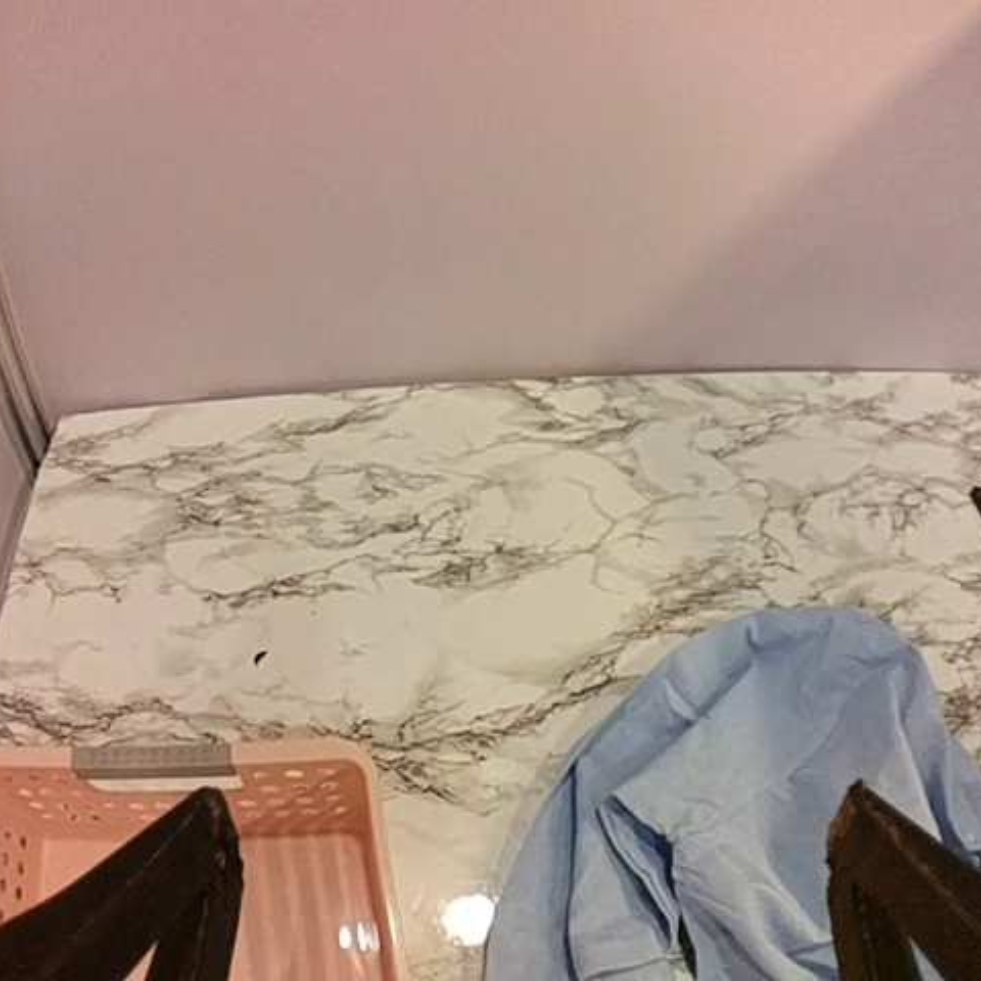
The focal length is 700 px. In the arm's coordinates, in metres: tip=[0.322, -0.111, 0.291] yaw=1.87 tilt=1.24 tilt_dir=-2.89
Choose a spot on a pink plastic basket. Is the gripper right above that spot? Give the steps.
Pink plastic basket: pixel (37, 816)
Where the gripper would land: below the image
Error right in the image ≈ -0.226 m
Error up in the image ≈ 0.044 m
Image right, in the arm's axes = (cos(yaw), sin(yaw)) = (cos(1.87), sin(1.87)) = (-0.295, 0.956)
Image up, in the arm's axes = (-sin(yaw), cos(yaw)) = (-0.956, -0.295)
Move = error right × image right + error up × image up = -0.226 × (-0.295, 0.956) + 0.044 × (-0.956, -0.295) = (0.025, -0.229) m
New position = tip + move = (0.322, -0.111) + (0.025, -0.229) = (0.347, -0.340) m
Distance to move = √(0.025² + (-0.229)²) = 0.230 m
Lined up (within 0.02 m)? 0.230 ≥ 0.02, so no
